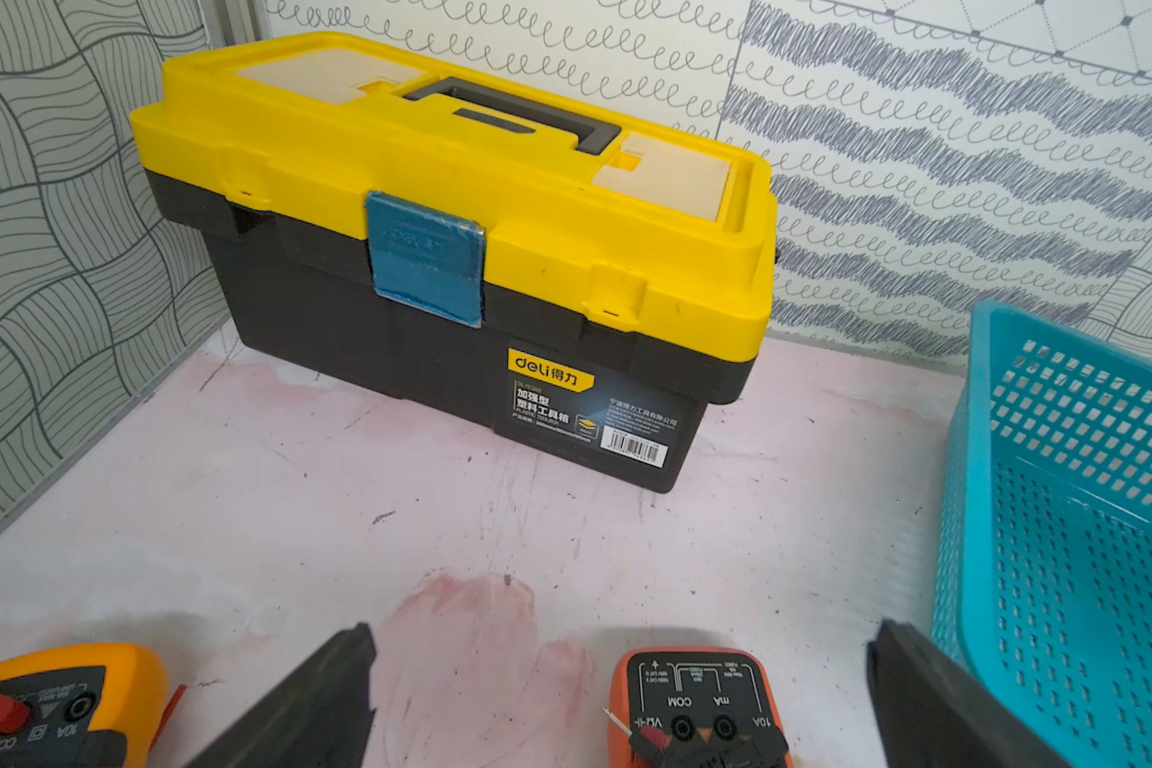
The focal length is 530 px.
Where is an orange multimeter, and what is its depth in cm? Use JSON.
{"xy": [694, 694], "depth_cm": 23.9}
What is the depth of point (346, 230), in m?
0.279
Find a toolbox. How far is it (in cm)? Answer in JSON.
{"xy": [481, 245], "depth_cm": 26.2}
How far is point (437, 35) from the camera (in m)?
0.428
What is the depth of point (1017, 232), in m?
0.490
